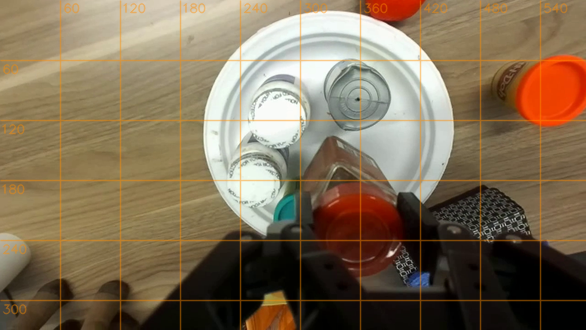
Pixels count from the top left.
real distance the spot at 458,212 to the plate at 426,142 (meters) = 0.071
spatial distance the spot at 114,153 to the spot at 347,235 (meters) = 0.266
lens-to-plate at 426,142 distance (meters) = 0.301
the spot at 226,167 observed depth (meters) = 0.310
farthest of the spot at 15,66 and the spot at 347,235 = spot at 15,66
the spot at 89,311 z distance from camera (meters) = 0.351
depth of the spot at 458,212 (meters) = 0.307
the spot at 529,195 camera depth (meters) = 0.333
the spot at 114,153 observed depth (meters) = 0.327
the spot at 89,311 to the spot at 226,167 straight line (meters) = 0.217
